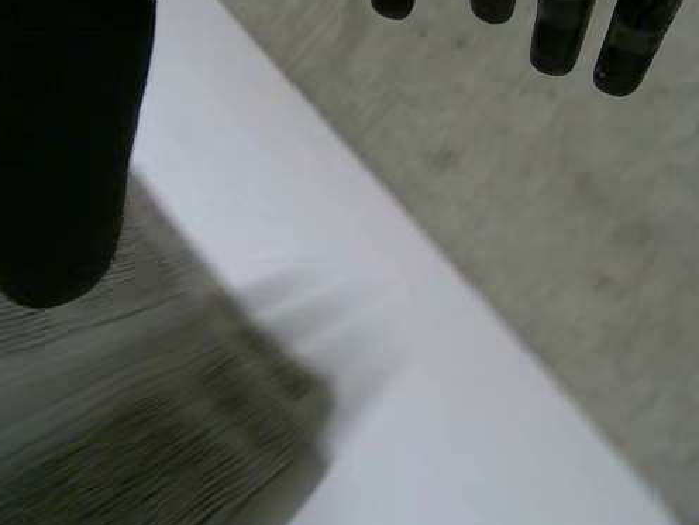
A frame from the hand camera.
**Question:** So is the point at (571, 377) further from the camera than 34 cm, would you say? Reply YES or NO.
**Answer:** YES.

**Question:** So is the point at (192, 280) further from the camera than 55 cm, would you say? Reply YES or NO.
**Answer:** NO.

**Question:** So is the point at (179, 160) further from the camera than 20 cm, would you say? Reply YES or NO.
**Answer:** YES.

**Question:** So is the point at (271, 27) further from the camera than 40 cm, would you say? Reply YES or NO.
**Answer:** YES.

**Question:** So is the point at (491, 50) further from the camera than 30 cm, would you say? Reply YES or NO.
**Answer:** YES.

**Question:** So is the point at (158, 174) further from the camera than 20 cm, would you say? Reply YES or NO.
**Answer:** YES.

